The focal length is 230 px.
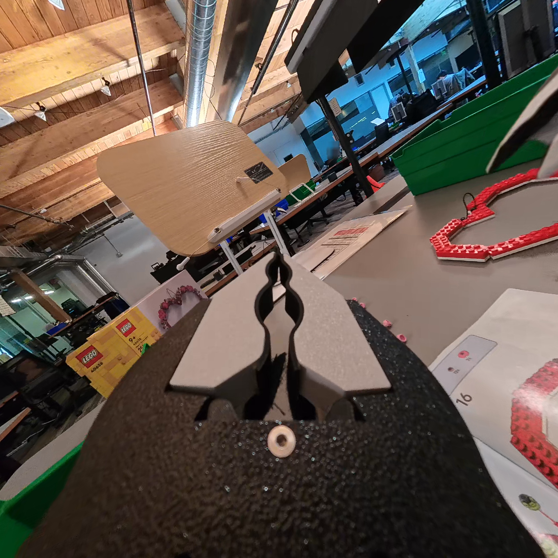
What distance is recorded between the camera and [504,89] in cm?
45.6

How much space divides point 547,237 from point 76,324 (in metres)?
6.349

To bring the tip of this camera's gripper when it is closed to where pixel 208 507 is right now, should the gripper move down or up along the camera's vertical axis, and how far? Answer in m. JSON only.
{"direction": "down", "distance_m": 0.055}

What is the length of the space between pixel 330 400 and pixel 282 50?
21.577ft

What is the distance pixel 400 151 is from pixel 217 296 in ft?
1.876

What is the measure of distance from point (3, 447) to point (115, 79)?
499.5 cm

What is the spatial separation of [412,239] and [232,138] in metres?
0.451

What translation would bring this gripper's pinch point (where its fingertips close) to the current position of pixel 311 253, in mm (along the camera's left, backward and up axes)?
(-78, -416, 47)

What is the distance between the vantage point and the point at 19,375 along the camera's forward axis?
3249 millimetres

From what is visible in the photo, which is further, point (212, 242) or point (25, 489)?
point (212, 242)

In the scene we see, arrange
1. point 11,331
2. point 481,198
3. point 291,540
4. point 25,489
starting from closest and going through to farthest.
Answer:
point 291,540
point 25,489
point 481,198
point 11,331

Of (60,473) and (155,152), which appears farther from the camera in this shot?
(155,152)

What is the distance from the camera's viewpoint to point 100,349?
0.988 ft

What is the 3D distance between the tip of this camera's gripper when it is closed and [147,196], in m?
0.354

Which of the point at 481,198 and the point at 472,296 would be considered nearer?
the point at 472,296

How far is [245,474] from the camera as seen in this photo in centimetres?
4.5

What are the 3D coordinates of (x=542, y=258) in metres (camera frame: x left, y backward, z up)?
(-0.225, -0.200, 0.017)

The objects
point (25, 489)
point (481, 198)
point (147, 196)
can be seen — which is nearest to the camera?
point (25, 489)

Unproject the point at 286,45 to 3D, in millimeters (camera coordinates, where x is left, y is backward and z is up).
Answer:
(-159, -4657, 4639)

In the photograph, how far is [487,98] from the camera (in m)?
0.480

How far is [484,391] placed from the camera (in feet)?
0.462

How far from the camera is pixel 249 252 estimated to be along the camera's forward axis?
1.753m

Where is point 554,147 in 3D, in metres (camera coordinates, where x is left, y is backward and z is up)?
(-0.207, -0.176, 0.099)

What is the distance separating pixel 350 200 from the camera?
4.450 metres

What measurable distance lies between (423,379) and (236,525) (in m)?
0.056

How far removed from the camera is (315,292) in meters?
0.100

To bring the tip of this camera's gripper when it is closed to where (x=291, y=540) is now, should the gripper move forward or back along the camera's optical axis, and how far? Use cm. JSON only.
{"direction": "back", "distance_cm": 11.4}
